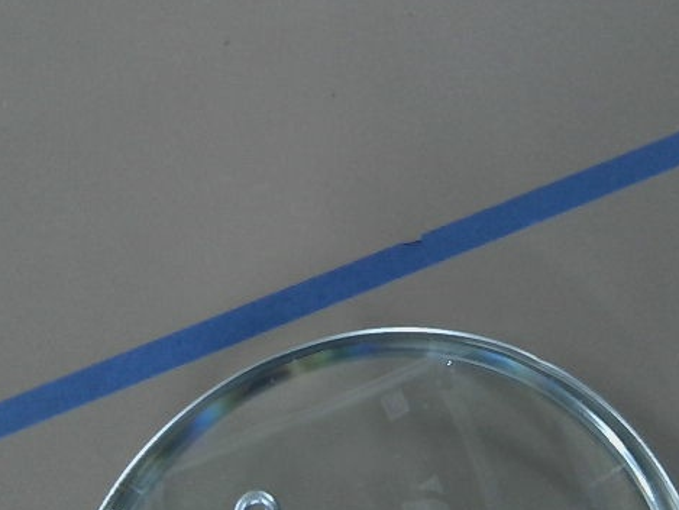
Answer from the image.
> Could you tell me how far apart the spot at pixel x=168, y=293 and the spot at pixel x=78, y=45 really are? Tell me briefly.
82 millimetres
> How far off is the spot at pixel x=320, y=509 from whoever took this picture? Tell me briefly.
198 millimetres.
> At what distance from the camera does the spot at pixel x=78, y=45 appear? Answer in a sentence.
I'd estimate 216 millimetres.
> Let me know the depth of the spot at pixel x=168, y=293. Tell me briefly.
Around 209 millimetres.
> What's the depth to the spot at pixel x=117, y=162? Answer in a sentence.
It's about 213 millimetres away.
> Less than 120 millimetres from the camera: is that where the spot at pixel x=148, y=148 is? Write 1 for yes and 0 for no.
0
